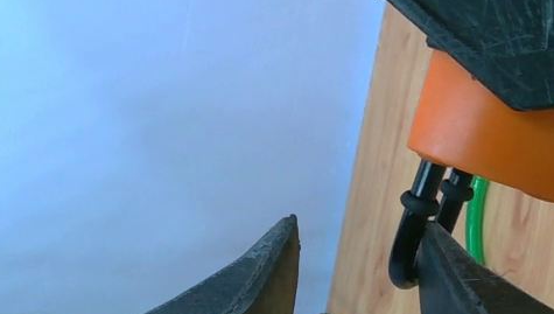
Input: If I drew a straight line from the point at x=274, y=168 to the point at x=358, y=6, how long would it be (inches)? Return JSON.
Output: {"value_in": 9.5}
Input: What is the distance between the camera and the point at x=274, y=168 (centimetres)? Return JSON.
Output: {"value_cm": 68.2}
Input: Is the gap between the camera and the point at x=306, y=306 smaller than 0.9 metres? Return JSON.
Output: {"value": true}
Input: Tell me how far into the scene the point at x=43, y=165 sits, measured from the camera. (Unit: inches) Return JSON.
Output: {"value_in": 25.1}
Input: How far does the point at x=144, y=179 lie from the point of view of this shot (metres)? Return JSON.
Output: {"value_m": 0.657}
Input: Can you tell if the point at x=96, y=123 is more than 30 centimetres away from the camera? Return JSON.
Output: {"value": true}
